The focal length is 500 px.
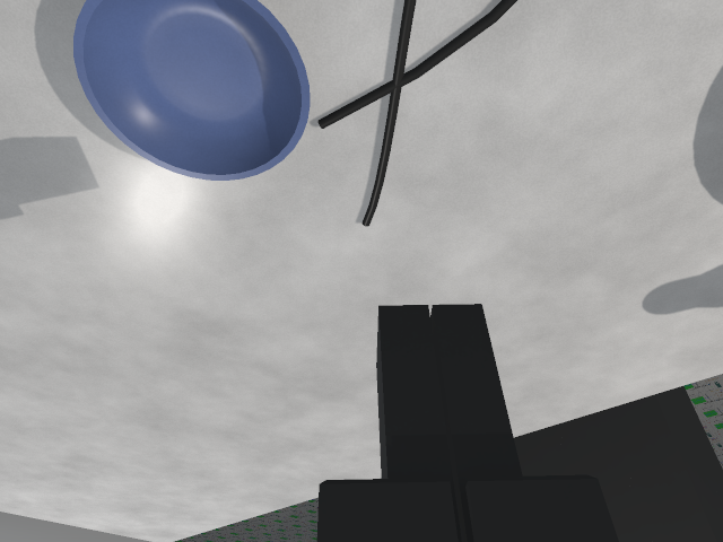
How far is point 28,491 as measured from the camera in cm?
56.1

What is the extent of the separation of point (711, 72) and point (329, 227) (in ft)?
0.55

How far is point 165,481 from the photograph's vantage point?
0.53m

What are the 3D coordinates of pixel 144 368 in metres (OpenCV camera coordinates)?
(-0.154, 0.069, 0.354)

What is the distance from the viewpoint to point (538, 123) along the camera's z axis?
0.20m

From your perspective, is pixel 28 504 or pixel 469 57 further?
pixel 28 504

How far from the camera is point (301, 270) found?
0.895 ft

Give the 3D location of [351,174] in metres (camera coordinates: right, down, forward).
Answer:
(-0.004, -0.043, 0.223)

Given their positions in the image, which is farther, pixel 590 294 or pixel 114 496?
pixel 114 496

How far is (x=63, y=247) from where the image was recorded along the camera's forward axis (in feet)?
0.85

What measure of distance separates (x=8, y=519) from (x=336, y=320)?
1.961ft

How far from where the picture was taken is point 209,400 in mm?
390

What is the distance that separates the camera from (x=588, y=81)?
19.0cm

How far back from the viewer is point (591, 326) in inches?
12.32

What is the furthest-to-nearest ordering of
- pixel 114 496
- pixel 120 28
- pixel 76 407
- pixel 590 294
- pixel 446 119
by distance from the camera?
pixel 114 496, pixel 76 407, pixel 590 294, pixel 446 119, pixel 120 28

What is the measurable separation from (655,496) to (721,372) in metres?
1.04

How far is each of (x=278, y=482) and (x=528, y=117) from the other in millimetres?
469
